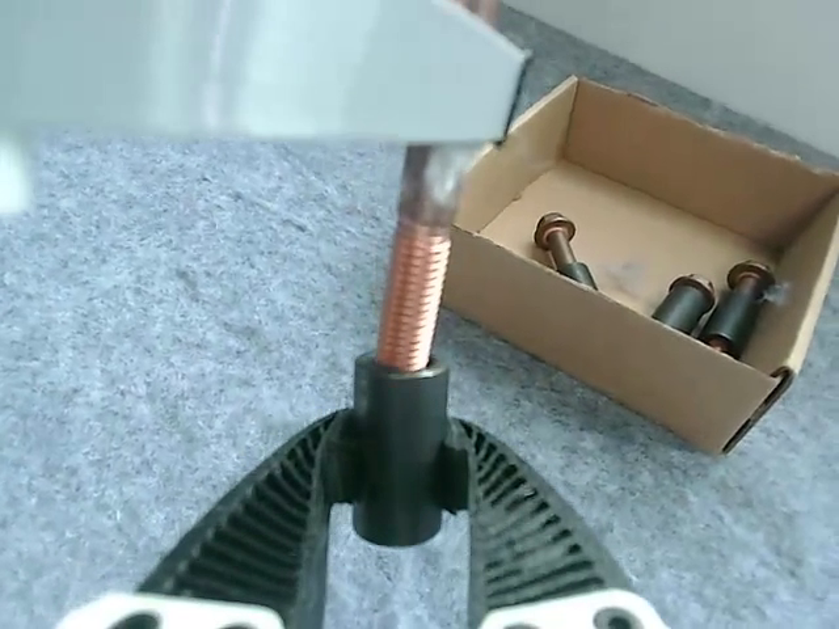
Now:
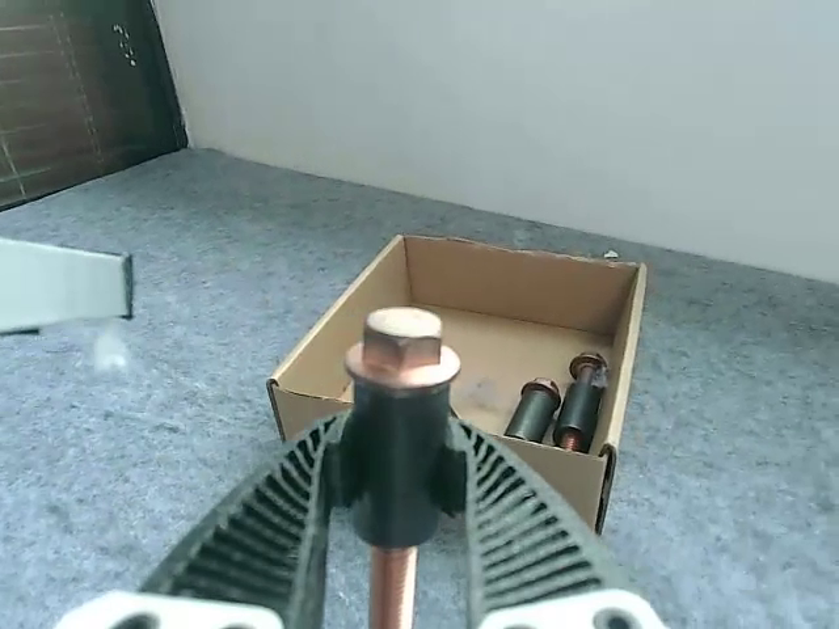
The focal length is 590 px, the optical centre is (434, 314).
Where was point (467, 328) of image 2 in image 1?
[616, 202]
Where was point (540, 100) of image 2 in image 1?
out of view
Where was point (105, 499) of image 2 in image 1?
[231, 279]
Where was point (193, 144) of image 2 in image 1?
out of view
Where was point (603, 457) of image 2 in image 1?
[775, 379]
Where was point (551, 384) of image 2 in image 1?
[708, 285]
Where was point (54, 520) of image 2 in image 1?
[182, 286]
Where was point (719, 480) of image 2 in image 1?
out of view
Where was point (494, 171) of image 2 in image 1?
[688, 28]
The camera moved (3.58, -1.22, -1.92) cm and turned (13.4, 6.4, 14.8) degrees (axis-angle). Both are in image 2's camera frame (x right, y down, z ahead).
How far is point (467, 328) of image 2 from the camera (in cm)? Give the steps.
In image 1: (616, 202)
Lens distortion: small
Corrected for the turn = (616, 202) rotated by (-13.4, -6.4, -14.8) degrees = (528, 309)
Parallax in x = 528 - 467 = 61 px
Pixels from centre = 528 - 434 = 94 px
Depth = (focal length * move right - pixels from centre * move ahead) / parallax = (590 * 3.58 - 94 * (-1.92)) / 61 = (2112.2 - (-180.48)) / 61 = 2292.68 / 61 = 37.6 cm
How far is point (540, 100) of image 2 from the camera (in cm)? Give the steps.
In image 1: out of view, so can't triangulate
Estimated depth ≈ 46.0 cm
